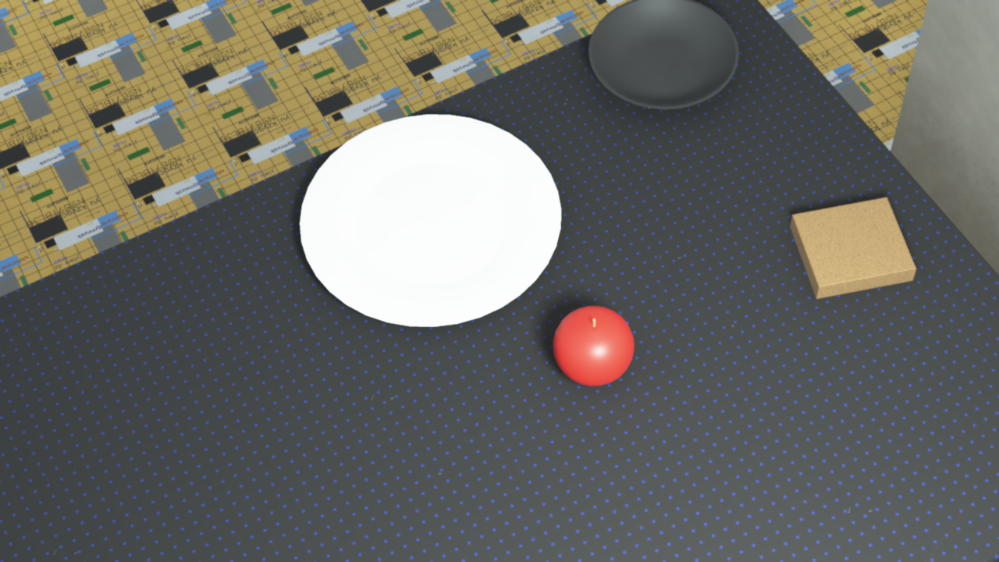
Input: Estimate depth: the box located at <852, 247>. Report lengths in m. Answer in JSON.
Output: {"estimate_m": 1.68}
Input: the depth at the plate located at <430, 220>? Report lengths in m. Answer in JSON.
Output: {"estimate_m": 1.74}
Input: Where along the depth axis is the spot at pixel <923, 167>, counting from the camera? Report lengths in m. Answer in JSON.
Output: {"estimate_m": 2.38}
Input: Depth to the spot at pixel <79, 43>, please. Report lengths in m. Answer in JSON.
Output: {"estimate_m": 2.97}
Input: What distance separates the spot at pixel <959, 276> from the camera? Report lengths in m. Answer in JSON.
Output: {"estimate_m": 1.69}
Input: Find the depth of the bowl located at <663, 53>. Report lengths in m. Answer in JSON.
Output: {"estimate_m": 1.85}
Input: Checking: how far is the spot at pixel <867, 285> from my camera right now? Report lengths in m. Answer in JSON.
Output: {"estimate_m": 1.68}
